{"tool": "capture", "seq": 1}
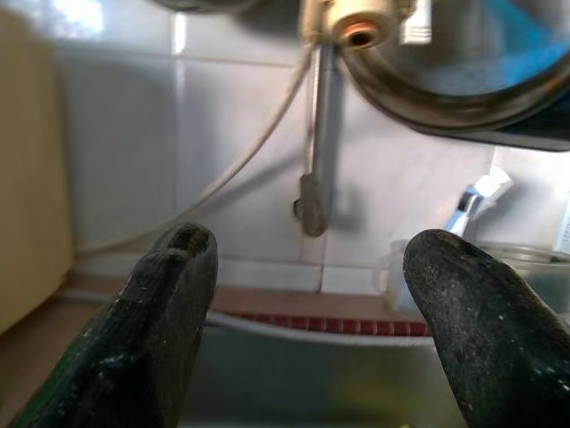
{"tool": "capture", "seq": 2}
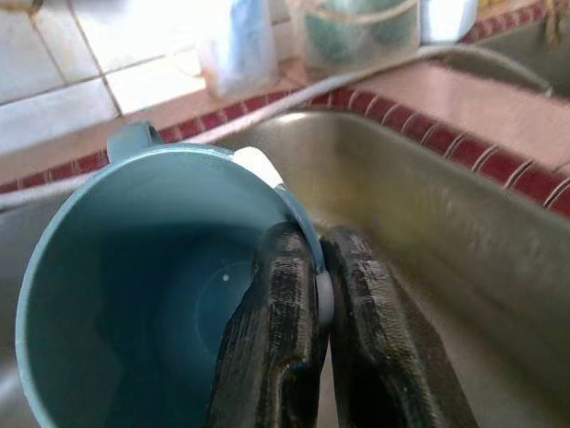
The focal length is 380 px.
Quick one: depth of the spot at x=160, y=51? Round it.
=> 12 inches
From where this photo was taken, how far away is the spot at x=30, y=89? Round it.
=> 11 inches
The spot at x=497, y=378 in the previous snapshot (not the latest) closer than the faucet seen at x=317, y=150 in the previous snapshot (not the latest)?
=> yep
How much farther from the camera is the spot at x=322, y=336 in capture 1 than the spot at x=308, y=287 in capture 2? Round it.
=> 13 inches
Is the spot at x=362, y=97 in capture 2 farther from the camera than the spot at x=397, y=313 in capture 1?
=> nope
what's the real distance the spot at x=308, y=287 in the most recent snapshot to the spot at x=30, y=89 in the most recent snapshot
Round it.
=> 13 inches
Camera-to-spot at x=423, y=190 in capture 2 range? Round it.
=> 10 inches
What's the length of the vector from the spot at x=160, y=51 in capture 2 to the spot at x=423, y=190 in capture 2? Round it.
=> 10 inches
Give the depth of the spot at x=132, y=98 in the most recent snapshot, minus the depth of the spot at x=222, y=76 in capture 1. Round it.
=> -4 inches
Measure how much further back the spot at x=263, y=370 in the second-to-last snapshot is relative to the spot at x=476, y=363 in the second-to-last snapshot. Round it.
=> 13 inches
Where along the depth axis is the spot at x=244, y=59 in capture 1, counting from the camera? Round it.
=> 16 inches
